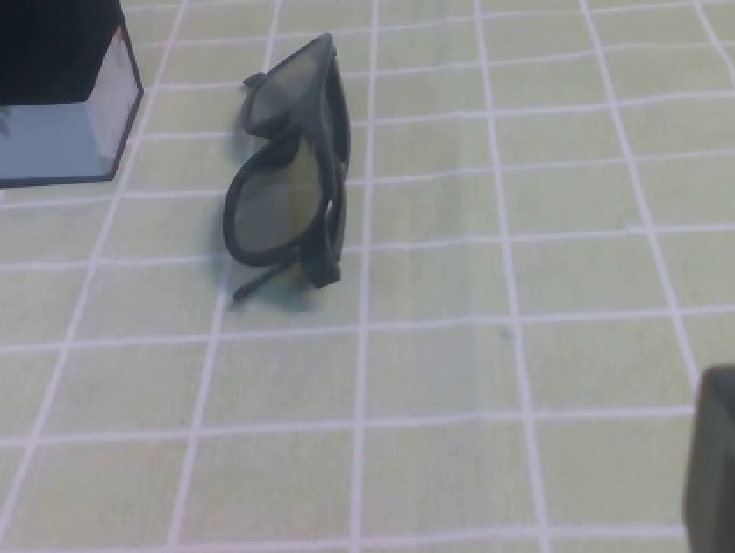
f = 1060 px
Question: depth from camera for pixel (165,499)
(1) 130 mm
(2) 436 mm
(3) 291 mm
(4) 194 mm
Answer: 3

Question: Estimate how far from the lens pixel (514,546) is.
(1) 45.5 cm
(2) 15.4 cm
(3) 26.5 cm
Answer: 3

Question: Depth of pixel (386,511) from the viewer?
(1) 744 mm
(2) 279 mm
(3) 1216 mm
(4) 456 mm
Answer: 2

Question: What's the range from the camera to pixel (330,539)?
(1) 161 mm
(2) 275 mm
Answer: 2

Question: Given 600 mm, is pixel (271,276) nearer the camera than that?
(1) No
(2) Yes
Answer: 2

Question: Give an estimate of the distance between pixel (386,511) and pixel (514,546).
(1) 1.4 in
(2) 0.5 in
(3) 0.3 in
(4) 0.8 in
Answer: 1

